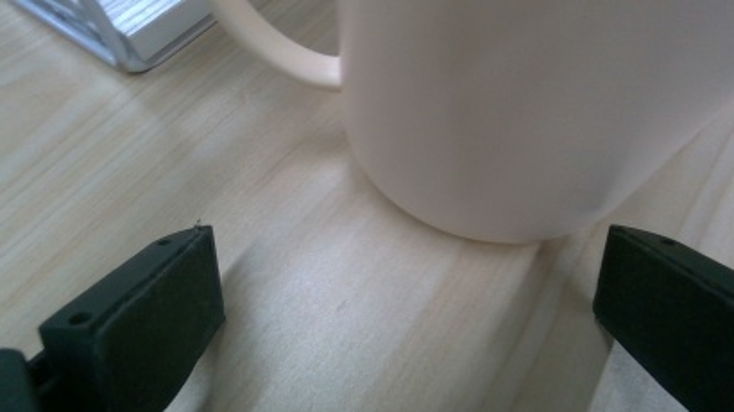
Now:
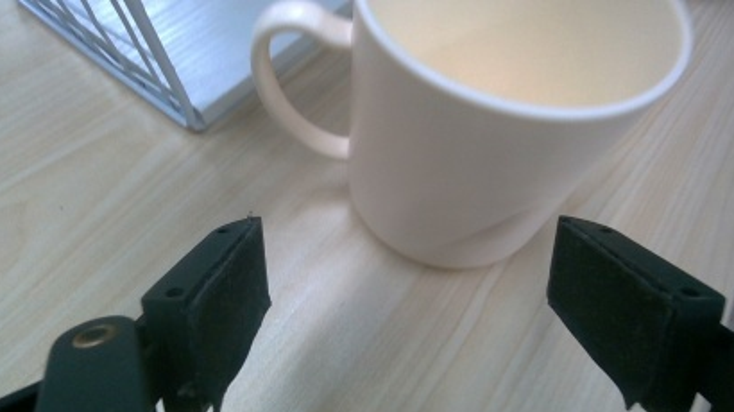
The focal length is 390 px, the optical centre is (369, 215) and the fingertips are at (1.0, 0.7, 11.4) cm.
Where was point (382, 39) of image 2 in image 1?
out of view
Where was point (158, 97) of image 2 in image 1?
[78, 28]
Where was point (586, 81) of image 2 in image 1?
out of view
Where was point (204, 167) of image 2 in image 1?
[143, 119]
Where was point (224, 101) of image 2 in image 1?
[167, 24]
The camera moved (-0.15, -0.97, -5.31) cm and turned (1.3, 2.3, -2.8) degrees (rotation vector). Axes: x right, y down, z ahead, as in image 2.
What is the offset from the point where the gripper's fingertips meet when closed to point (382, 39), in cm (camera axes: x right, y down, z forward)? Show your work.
Match in image 1: out of view, so can't triangulate
Estimated depth ≈ 8.7 cm
Right of the camera = (x − centre x) × depth / focal length = (382 − 369) × 8.7 / 390 = 0.3 cm
Down from the camera = (y − centre y) × depth / focal length = (39 − 215) × 8.7 / 390 = -3.9 cm
From the fingertips = (right, down, depth) − fingertips = (0.3, -3.9, 8.7) − (1.0, 0.7, 11.4) = (-0.7, -4.6, -2.7) cm
Between the fingers? no
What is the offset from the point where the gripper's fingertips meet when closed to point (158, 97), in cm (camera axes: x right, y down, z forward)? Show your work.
Match in image 1: (78, 28)
Lens distortion: small
Corrected for the turn = (78, 28) rotated by (-1.3, -2.3, 2.8) degrees = (66, 19)
Shift in x = 66 − 158 = -92 px
Pixels from centre = 66 − 369 = -303 px
Depth = (focal length × move right − pixels from centre × move ahead) / shift = (390 × (-0.15) − (-303) × (-5.31)) / (-92) = (-58.5 − 1608.93) / (-92) = -1667.43 / (-92) = 18.1 cm
Right of the camera = (x − centre x) × depth / focal length = (158 − 369) × 18.1 / 390 = -9.8 cm
Down from the camera = (y − centre y) × depth / focal length = (97 − 215) × 18.1 / 390 = -5.5 cm
From the fingertips = (right, down, depth) − fingertips = (-9.8, -5.5, 18.1) − (1.0, 0.7, 11.4) = (-10.8, -6.2, 6.7) cm
Between the fingers? no
